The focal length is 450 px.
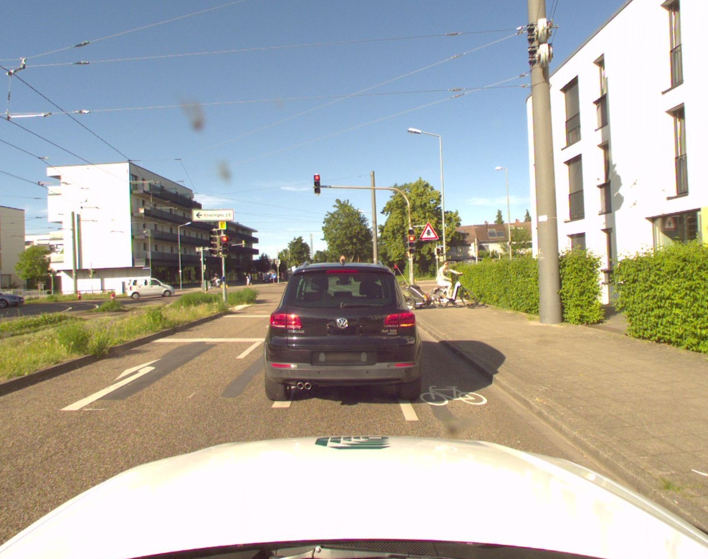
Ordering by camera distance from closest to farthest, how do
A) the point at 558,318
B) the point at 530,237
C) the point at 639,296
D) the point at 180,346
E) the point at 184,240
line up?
the point at 639,296, the point at 180,346, the point at 558,318, the point at 530,237, the point at 184,240

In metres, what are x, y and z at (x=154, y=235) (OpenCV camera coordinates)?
(-28.12, -6.23, 62.39)

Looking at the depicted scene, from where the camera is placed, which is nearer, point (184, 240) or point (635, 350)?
point (635, 350)

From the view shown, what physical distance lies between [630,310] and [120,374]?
8.84m

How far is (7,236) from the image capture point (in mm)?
66724

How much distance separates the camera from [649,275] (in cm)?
779

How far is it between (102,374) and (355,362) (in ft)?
14.6

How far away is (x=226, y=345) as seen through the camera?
372 inches

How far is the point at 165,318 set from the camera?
1192cm

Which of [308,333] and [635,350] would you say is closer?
[308,333]

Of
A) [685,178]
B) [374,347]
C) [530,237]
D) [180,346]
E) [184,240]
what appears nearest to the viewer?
[374,347]

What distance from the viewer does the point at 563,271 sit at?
430 inches

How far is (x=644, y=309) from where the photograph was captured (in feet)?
26.4

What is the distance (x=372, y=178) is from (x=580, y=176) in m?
36.1

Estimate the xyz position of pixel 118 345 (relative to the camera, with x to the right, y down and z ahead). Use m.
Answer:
(-4.72, 1.30, 8.88)

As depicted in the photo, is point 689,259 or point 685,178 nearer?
point 689,259

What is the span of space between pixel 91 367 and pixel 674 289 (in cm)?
953

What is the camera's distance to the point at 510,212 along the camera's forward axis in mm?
31522

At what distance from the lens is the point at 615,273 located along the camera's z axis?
8.73 metres

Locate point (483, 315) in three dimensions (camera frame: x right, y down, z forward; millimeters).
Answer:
(3766, 1018, 13238)

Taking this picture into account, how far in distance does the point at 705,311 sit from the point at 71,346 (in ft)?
33.8

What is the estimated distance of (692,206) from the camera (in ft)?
37.1

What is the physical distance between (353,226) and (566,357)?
6065 cm
